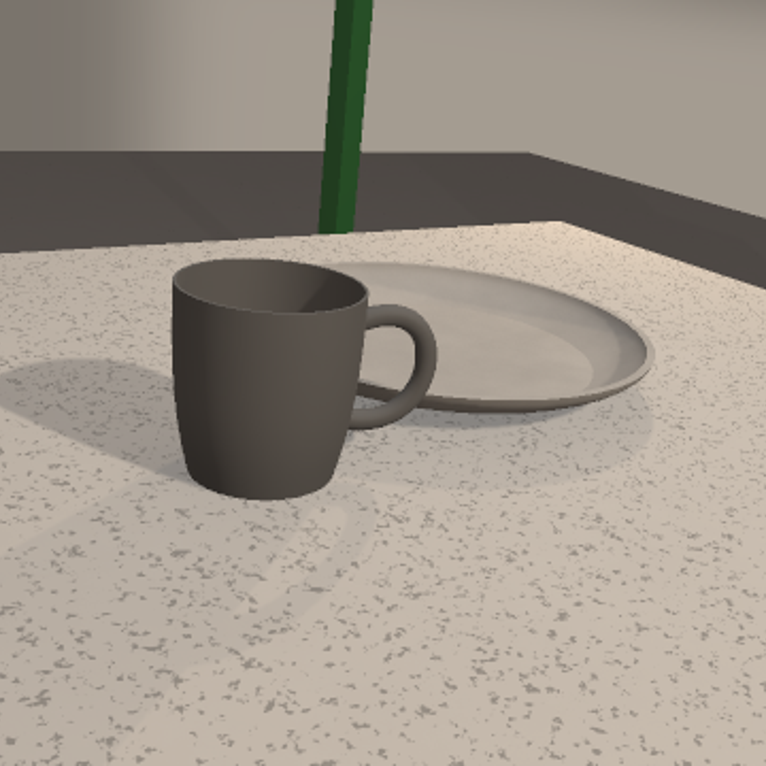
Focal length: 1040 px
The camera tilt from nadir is 69 degrees.
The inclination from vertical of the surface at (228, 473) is 12 degrees.
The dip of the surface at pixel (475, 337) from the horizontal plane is 0 degrees.
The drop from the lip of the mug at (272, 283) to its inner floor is 8 cm.
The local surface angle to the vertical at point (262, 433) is 6 degrees.
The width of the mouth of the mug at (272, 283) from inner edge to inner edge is 8 cm.
